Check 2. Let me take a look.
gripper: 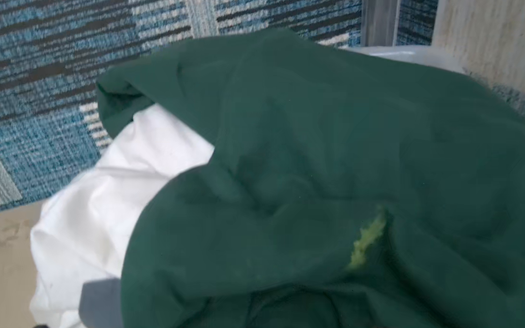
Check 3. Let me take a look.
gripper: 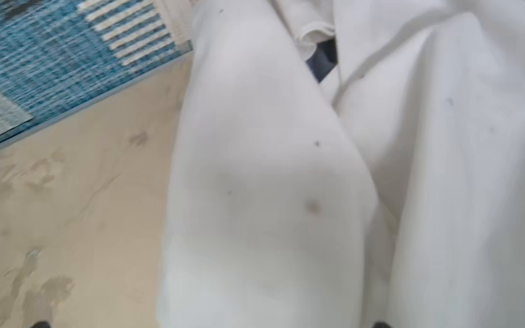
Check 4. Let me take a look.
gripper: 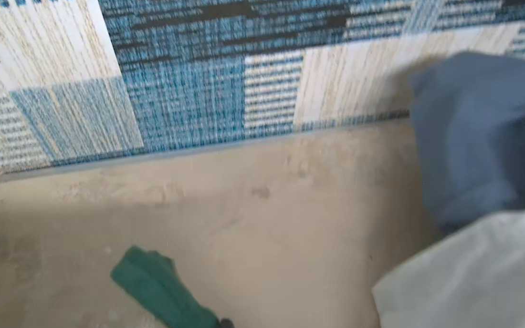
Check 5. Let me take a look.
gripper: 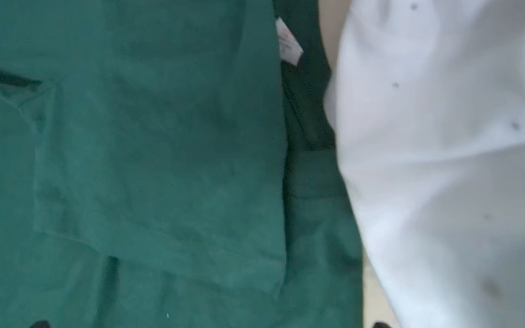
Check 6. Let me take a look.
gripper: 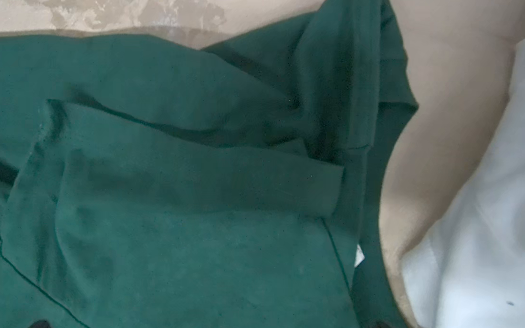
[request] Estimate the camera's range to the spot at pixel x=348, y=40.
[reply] Around 182 millimetres.
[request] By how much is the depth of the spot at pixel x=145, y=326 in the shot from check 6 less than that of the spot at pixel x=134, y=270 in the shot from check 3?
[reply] 117 millimetres.
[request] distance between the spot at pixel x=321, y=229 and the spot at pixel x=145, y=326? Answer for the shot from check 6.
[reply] Around 108 millimetres.
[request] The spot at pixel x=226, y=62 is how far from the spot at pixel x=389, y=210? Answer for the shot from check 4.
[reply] Around 240 millimetres.
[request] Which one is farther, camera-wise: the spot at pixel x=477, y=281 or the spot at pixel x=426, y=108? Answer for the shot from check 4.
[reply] The spot at pixel x=426, y=108.
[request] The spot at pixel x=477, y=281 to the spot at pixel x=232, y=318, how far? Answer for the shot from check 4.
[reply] Around 193 millimetres.
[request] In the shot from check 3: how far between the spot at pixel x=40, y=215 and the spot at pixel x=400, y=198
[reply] Around 351 millimetres.
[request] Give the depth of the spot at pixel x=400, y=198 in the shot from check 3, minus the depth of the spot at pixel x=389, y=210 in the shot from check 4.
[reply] -243 millimetres.
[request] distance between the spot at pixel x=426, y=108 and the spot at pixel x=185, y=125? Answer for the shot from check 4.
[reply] Around 270 millimetres.
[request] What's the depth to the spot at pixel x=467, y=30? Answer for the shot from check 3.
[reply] Around 155 millimetres.
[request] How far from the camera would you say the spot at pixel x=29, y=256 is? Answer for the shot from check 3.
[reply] Around 306 millimetres.
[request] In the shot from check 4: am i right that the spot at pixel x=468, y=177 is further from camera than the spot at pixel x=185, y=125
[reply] No.
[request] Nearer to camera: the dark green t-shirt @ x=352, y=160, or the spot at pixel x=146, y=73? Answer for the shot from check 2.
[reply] The dark green t-shirt @ x=352, y=160.
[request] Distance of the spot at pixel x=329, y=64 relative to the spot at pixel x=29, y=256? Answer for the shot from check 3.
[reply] Around 340 millimetres.
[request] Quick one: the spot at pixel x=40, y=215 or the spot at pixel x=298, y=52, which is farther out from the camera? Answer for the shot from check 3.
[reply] The spot at pixel x=40, y=215.
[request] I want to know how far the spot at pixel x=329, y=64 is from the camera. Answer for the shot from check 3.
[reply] Around 174 millimetres.
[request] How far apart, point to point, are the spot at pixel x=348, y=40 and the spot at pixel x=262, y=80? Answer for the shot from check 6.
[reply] Around 51 millimetres.
